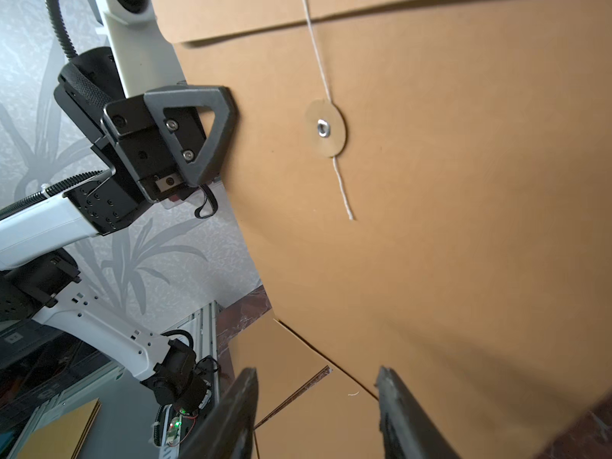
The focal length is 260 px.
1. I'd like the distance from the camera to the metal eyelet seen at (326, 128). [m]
0.115 m.
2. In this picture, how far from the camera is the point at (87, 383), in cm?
79.2 cm.
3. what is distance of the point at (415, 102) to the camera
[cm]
8.7 cm.
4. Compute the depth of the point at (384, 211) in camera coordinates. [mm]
120 mm.
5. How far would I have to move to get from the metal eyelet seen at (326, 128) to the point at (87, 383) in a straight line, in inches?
41.6 in.
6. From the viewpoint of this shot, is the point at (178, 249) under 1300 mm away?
Yes.
